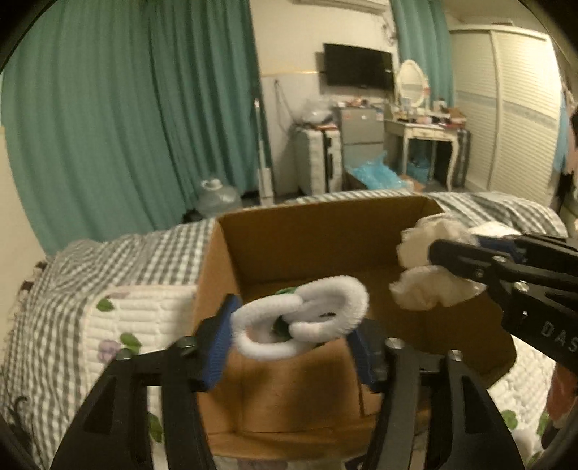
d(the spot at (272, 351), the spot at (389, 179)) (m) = 1.56
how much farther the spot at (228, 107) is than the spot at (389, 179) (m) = 0.25
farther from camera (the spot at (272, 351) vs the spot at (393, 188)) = spot at (393, 188)
